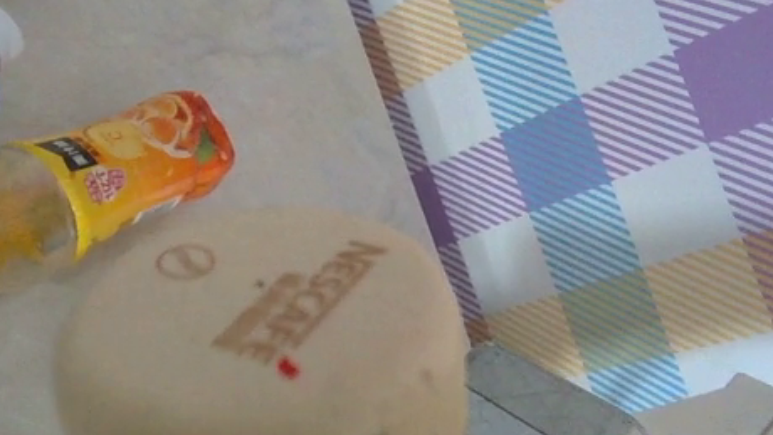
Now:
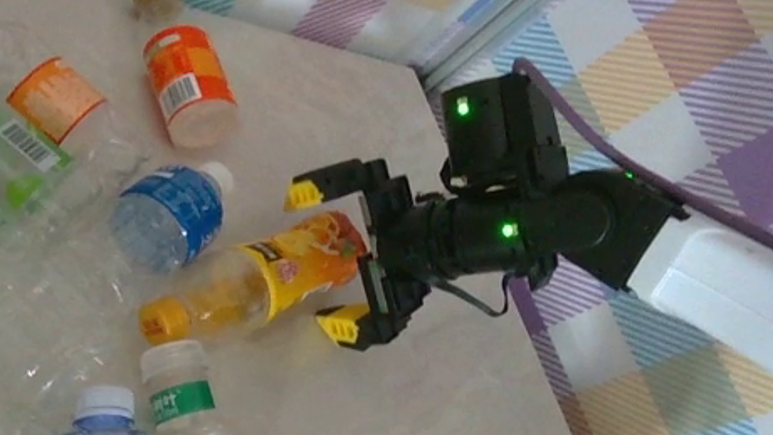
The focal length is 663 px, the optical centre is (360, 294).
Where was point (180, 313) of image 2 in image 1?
out of view
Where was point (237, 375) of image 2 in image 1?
[36, 334]
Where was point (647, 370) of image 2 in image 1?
[567, 295]
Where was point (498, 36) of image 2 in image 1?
out of view
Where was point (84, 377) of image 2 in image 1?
out of view
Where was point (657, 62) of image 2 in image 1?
out of view
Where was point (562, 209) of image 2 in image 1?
moved
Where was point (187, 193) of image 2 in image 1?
out of view
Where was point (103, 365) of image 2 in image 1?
out of view
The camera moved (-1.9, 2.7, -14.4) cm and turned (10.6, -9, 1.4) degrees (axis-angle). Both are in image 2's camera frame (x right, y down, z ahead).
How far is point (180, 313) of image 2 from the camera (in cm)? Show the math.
In image 1: out of view, so can't triangulate
Estimated depth ≈ 42.2 cm
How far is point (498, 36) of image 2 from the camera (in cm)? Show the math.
In image 1: out of view, so can't triangulate
Estimated depth ≈ 84.3 cm
